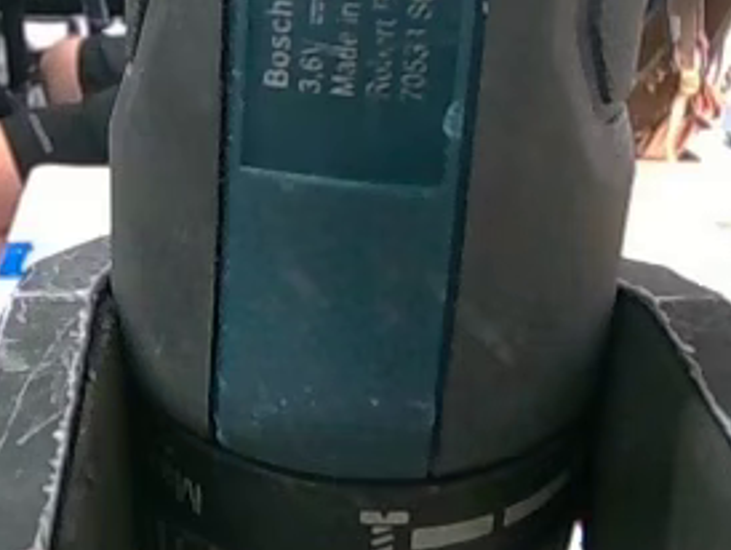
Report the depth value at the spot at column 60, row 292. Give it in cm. 7.6 cm, roughly.
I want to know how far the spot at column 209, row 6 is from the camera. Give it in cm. Roughly 6.2 cm.
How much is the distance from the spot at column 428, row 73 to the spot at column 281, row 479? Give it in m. Roughly 0.030 m in a straight line.
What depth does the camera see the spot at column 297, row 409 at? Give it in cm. Close to 7.2 cm.
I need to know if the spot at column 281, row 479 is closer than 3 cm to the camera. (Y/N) N
